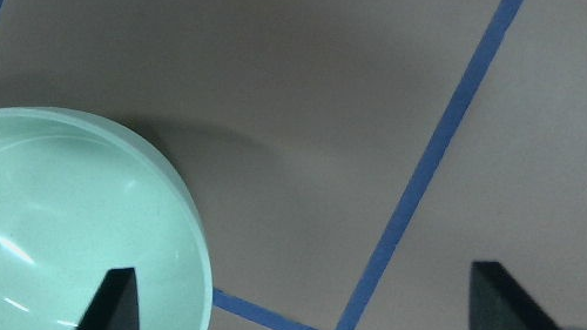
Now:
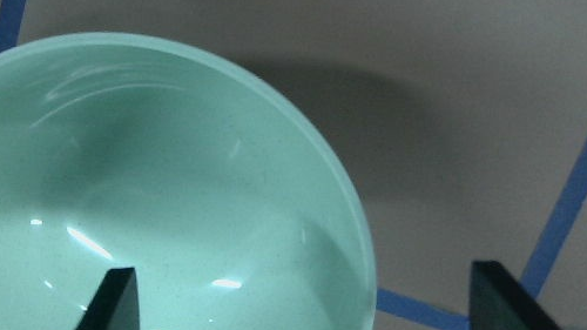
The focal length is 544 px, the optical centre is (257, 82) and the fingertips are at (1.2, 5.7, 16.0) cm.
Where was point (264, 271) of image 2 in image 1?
[150, 282]
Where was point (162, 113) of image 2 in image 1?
[81, 155]
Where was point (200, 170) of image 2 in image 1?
[108, 200]
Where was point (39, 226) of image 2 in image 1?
out of view
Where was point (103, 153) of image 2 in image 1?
[33, 182]
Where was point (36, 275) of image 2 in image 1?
out of view
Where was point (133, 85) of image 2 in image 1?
[60, 136]
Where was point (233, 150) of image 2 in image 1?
[132, 191]
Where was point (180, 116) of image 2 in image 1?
[95, 159]
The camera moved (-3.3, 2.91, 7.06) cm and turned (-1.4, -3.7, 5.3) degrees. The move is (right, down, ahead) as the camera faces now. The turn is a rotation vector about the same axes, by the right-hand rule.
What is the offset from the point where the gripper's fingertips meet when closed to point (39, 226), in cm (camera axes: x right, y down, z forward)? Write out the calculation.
Same point in image 1: out of view, so can't triangulate
Depth ≈ 20.7 cm
Right of the camera = (x - centre x) × depth / focal length = (39 - 257) × 20.7 / 544 = -8.3 cm
Down from the camera = (y - centre y) × depth / focal length = (226 - 82) × 20.7 / 544 = 5.5 cm
Offset = (right, down, depth) - fingertips = (-8.3, 5.5, 20.7) - (1.2, 5.7, 16.0) = (-9.5, -0.2, 4.7) cm
Between the fingers? no
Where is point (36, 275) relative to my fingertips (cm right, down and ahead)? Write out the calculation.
Same point in image 1: out of view, so can't triangulate
Depth ≈ 20.4 cm
Right of the camera = (x - centre x) × depth / focal length = (36 - 257) × 20.4 / 544 = -8.3 cm
Down from the camera = (y - centre y) × depth / focal length = (275 - 82) × 20.4 / 544 = 7.2 cm
Offset = (right, down, depth) - fingertips = (-8.3, 7.2, 20.4) - (1.2, 5.7, 16.0) = (-9.5, 1.5, 4.4) cm
Between the fingers? no
